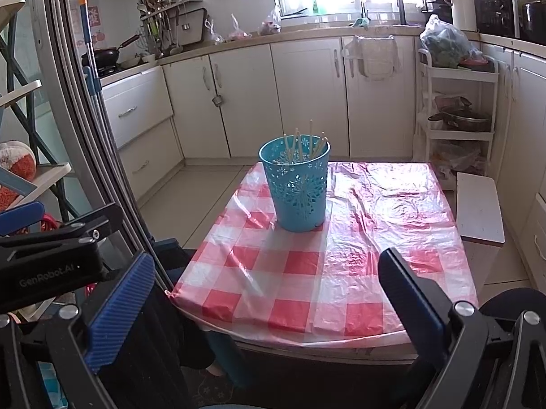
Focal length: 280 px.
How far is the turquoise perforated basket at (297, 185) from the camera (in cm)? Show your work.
True size ≈ 10.8 cm
Edges: (268, 183), (326, 187)
Size in pixels = √((326 − 268)² + (187 − 183)²) = 58 px
Depth = focal length × true size / size in pixels = 280 × 10.8 / 58 = 52.1 cm
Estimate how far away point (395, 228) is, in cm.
48.7
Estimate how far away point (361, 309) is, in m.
0.348
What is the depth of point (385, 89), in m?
1.254
